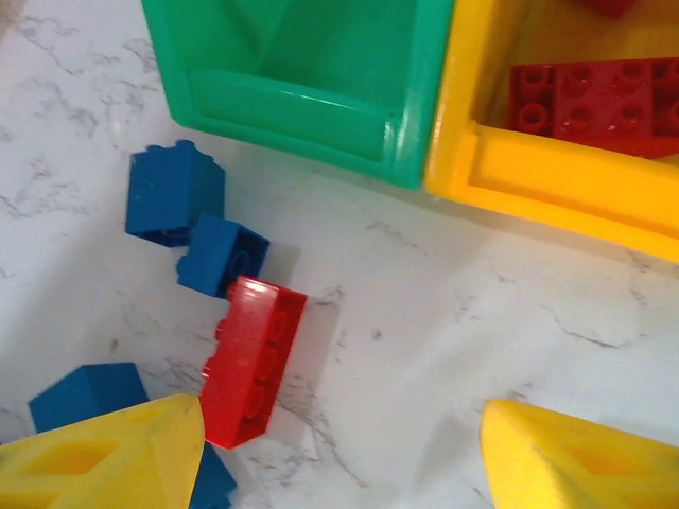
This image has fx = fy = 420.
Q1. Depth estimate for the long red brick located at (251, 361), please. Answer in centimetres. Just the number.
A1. 15.7

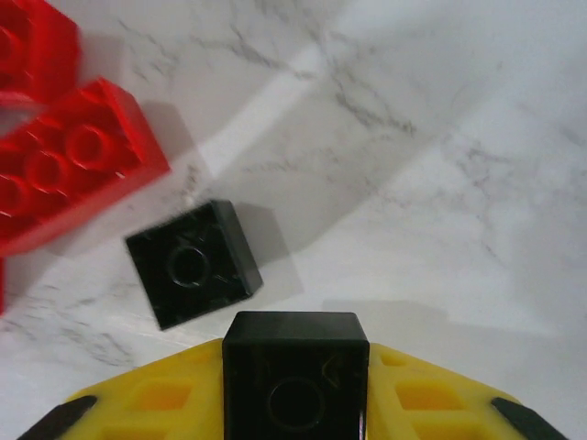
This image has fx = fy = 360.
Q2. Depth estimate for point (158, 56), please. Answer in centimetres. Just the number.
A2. 13.1

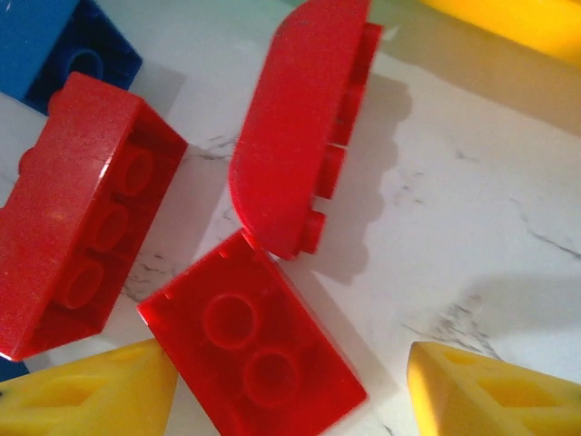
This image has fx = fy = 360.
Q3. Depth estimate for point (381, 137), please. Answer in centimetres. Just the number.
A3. 10.8

